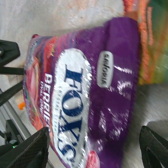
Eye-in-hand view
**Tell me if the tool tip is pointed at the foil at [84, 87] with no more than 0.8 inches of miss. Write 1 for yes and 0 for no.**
0

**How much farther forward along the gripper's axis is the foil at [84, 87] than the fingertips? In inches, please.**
0.6 inches

